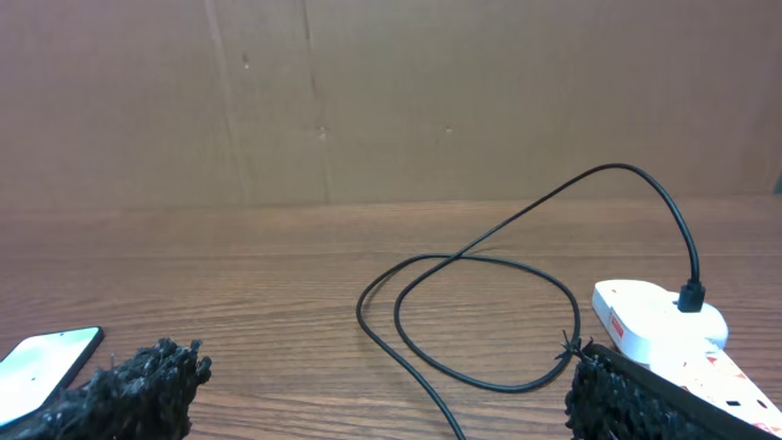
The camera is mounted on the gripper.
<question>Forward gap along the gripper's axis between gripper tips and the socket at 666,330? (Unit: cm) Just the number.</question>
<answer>15.4</answer>
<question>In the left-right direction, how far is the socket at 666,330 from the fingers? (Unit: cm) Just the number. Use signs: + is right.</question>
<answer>+20.0</answer>
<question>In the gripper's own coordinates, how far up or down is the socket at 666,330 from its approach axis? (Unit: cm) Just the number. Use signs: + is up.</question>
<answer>-12.0</answer>
